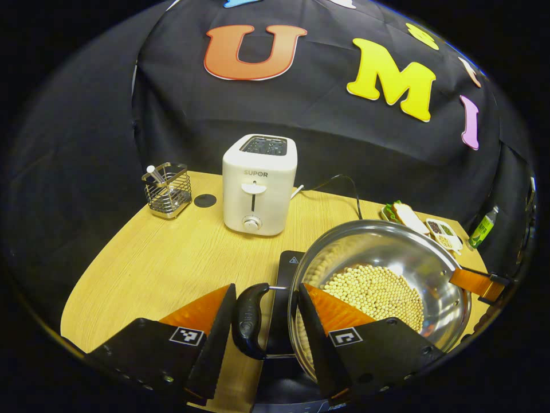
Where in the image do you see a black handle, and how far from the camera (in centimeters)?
(249, 321), 10.3 centimeters

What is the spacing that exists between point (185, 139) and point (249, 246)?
1.446 ft

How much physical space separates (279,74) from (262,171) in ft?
1.243

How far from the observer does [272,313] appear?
175mm

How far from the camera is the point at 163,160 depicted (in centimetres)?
52.5

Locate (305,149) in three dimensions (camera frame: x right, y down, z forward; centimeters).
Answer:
(8.8, -18.8, 50.3)

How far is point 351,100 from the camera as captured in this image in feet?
1.355

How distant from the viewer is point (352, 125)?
0.455 meters

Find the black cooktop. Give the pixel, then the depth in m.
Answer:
(282, 275), 0.222 m

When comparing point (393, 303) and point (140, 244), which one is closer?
point (393, 303)

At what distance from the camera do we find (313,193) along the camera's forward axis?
499 mm

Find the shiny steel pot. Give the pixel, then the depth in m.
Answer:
(382, 287), 0.196 m

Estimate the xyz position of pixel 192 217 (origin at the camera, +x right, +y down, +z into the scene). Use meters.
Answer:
(-0.163, 0.025, 0.334)

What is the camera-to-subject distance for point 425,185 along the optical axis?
1.739 ft

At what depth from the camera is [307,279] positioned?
0.568 feet

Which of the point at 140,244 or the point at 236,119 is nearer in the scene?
the point at 140,244

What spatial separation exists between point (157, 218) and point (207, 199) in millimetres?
124

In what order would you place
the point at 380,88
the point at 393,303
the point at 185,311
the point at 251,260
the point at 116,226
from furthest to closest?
the point at 116,226, the point at 380,88, the point at 251,260, the point at 393,303, the point at 185,311

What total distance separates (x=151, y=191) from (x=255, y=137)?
0.248 m

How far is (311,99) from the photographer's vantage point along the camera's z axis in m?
0.422
